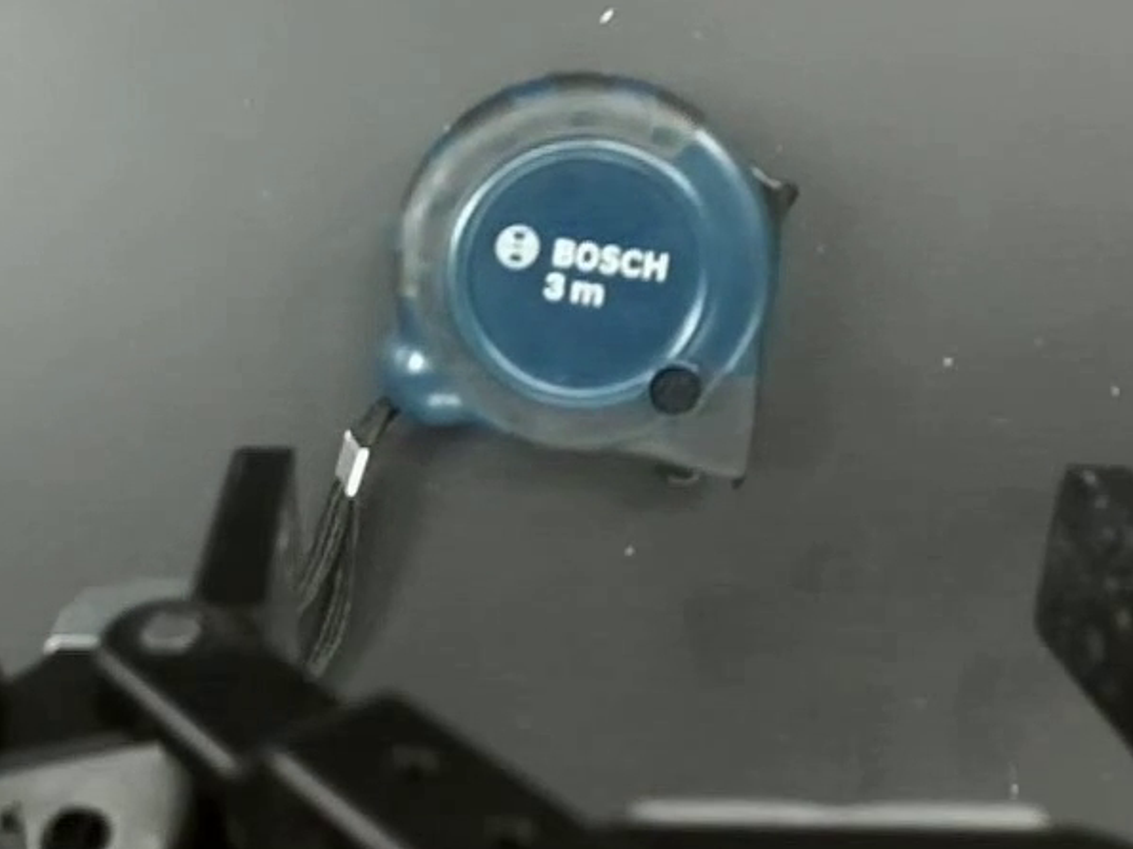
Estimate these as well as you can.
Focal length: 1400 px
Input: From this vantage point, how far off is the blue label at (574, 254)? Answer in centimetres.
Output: 21.9 cm
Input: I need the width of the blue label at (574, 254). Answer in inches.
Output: 1.5 in
